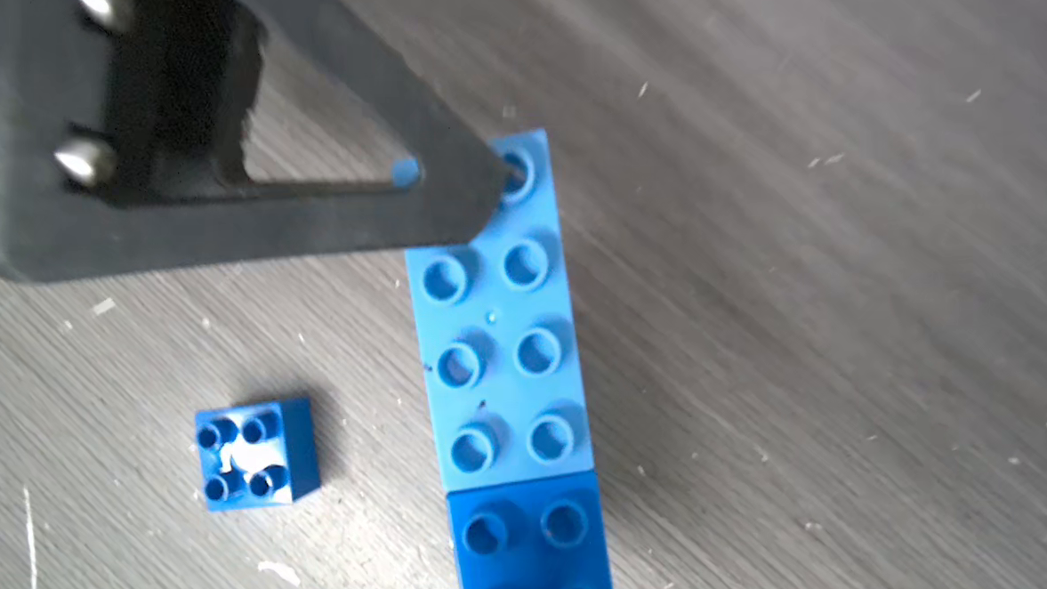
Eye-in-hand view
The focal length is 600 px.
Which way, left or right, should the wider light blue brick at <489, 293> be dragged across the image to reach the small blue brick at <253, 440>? left
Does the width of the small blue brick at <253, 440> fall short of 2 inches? yes
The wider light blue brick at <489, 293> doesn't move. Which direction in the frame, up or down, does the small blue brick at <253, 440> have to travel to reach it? up
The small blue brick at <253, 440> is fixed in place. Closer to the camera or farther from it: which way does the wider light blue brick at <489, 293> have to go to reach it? farther
